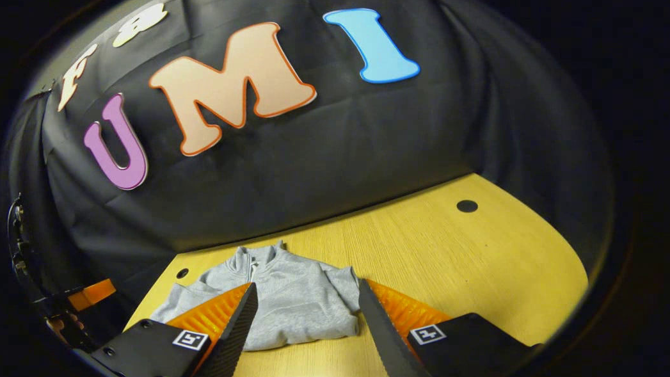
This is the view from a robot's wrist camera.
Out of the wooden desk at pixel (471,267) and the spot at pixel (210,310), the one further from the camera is the wooden desk at pixel (471,267).
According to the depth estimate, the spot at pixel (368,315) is 11.2 centimeters from the camera.
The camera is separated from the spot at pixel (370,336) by 22.9 centimeters.
